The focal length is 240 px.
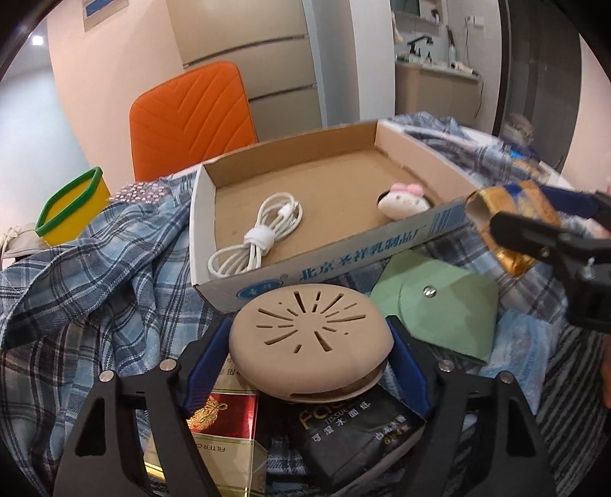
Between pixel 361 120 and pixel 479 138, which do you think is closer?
pixel 479 138

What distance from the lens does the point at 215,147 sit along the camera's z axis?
1.618ft

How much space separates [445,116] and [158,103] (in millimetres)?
1598

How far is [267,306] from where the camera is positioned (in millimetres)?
121

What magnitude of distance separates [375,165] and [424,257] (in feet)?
0.50

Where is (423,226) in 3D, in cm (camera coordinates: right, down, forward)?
(9.0, -2.1, 16.0)

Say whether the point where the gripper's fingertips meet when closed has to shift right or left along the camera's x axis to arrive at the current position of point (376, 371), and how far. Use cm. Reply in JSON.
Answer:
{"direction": "right", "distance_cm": 3.1}

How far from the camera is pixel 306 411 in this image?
3.47 inches

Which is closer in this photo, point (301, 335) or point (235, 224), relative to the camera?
point (301, 335)

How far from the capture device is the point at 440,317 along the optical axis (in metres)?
0.13

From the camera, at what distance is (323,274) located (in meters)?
0.16

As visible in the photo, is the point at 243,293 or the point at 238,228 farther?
the point at 238,228

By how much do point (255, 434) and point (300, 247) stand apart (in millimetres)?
145

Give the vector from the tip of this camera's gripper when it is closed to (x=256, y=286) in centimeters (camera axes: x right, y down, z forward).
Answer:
(-3.1, -1.5, 1.5)

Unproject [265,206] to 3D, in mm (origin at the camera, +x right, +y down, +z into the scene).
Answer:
(-37, -46, 215)

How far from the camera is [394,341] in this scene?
96 mm

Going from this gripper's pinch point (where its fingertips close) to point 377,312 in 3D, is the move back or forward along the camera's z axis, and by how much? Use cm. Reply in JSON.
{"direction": "back", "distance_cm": 2.1}

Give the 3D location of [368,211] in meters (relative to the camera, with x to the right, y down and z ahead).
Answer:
(0.060, -0.041, 0.214)

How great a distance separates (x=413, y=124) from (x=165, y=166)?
0.59 m

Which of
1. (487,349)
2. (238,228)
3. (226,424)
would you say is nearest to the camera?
(226,424)

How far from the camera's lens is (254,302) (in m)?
0.12

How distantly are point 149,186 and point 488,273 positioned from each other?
43.7 cm

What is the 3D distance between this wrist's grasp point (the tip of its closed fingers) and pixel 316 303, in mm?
14

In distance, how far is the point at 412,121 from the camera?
0.36 meters

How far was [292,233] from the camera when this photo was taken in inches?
8.14

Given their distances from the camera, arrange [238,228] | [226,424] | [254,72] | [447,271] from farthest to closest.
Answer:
[254,72], [238,228], [447,271], [226,424]

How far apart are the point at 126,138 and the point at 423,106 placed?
1859mm
